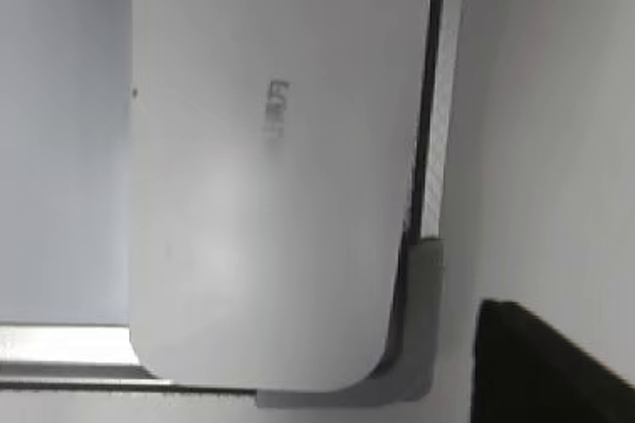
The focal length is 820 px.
L/R of the eraser at <272, 94> w.r.t. gripper: right
range to the eraser at <272, 94>: 7.1 in
the eraser at <272, 94> offset above or below gripper aim (wrist camera): 0.7 in up
